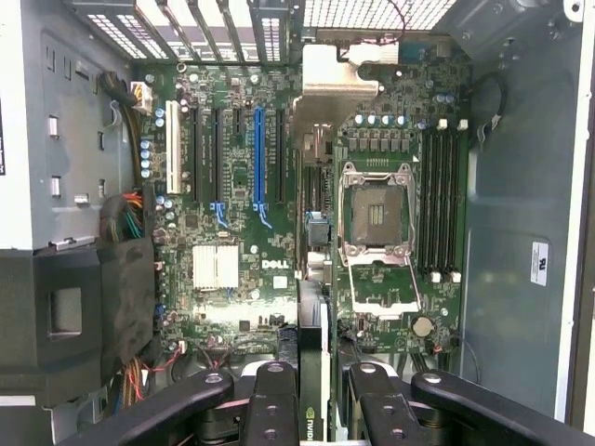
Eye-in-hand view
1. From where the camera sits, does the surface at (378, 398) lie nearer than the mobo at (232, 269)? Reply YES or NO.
YES.
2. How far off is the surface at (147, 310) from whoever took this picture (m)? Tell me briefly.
Estimated at 0.326 metres.
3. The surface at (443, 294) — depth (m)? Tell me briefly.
Roughly 0.374 metres.
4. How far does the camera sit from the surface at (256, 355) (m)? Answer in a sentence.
Its depth is about 0.373 metres.
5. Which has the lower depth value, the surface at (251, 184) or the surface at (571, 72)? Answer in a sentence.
Pretty sure it's the surface at (571, 72).
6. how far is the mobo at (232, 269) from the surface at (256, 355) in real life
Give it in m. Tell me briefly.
Just about 0.092 metres.
